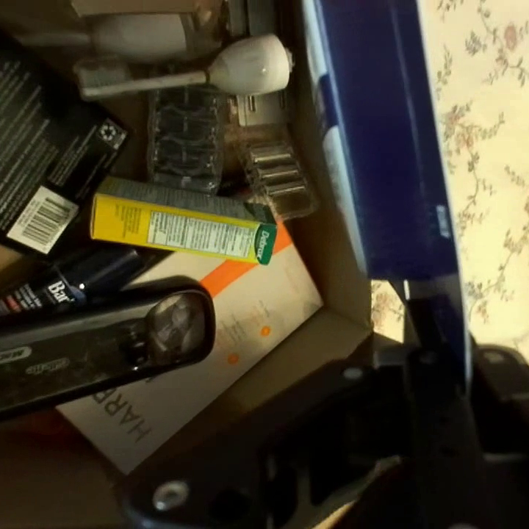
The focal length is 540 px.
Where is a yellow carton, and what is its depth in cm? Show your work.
Pixel: (148, 215)
Edge pixels: (93, 206), (276, 235)
Span in the image = √((276 − 93)² + (235 − 206)²) = 185 px
Actual span ≈ 10.7 cm
Distance from the camera = focal length × actual span / span in the image = 540 × 10.7 / 185 = 31.2 cm
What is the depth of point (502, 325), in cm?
65.1
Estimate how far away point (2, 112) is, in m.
0.274
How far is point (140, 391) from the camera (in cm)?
37.6
